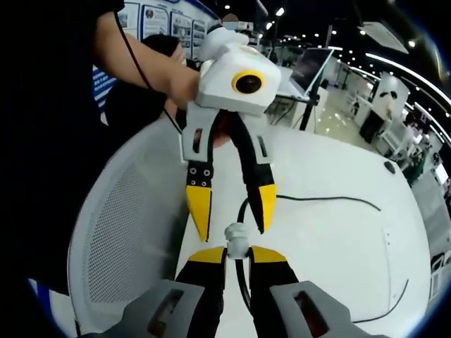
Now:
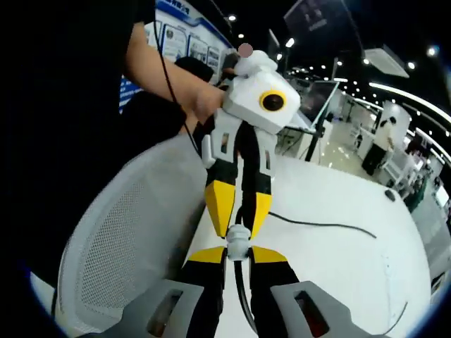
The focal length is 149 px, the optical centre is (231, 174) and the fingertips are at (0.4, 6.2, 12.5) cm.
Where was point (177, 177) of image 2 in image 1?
[166, 159]
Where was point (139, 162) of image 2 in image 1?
[124, 152]
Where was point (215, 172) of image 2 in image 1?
[189, 175]
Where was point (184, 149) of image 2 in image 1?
[168, 132]
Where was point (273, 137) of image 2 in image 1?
[262, 117]
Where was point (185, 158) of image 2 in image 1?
[171, 140]
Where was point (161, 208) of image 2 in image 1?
[154, 193]
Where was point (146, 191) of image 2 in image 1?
[138, 177]
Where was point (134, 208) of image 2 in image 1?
[127, 197]
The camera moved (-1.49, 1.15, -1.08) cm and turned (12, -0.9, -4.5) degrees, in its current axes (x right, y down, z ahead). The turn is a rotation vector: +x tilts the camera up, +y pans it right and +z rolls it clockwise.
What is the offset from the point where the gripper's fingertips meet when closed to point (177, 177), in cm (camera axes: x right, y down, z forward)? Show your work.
Match in image 1: (166, 159)
Lens distortion: small
Corrected for the turn = (166, 159) rotated by (-12, 0.9, 4.5) degrees = (169, 185)
Disparity in x = 169 - 177 = -8 px, too small to triangulate
Depth ≈ 31.1 cm
Right of the camera ≈ -11.9 cm
Down from the camera ≈ 0.7 cm
Offset = (right, down, depth) - fingertips = (-11.9, 0.7, 31.1) - (0.4, 6.2, 12.5) = (-12.3, -5.5, 18.6) cm
Is that point where the fingertips would close? no
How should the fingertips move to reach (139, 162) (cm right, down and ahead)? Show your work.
Match in image 1: (124, 152)
Lens distortion: too large to triangulate
Depth ≈ 23.4 cm
Right of the camera ≈ -16.9 cm
Down from the camera ≈ -2.3 cm
Offset = (right, down, depth) - fingertips = (-16.9, -2.3, 23.4) - (0.4, 6.2, 12.5) = (-17.3, -8.5, 10.9) cm
Is that point where the fingertips would close? no
